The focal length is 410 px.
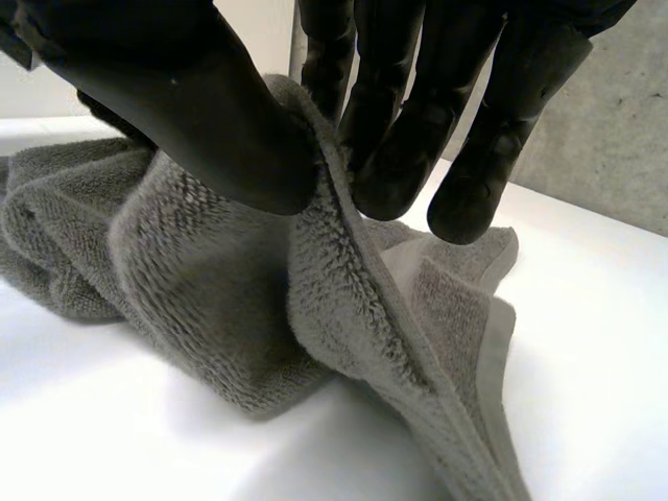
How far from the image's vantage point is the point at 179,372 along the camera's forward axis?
222 mm

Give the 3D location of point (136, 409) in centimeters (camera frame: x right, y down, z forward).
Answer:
(-9.6, 8.0, 20.2)

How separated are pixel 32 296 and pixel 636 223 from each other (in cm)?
70.2

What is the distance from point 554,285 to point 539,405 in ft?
0.541

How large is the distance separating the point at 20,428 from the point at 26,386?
0.082 ft

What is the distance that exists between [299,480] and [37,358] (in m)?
0.155

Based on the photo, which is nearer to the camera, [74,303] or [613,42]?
[74,303]

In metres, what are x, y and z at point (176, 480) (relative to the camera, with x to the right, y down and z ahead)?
(-0.066, 0.100, 0.175)

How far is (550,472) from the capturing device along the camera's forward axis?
0.206m

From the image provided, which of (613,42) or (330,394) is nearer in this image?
(330,394)

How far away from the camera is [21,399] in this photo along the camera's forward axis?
19.8 cm

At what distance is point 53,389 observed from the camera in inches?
8.07

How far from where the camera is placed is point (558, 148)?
62.1cm

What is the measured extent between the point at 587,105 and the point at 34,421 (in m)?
0.698

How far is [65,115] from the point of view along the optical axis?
2.223 ft

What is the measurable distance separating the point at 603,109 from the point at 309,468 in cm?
62.1

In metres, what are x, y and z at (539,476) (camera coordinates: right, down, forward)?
(0.104, 0.115, 0.204)

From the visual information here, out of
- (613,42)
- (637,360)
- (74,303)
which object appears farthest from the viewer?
(613,42)

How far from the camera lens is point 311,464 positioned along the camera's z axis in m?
0.188

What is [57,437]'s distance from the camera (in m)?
0.185

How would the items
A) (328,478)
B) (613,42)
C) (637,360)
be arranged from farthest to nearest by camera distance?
1. (613,42)
2. (637,360)
3. (328,478)

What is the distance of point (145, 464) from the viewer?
7.05 inches
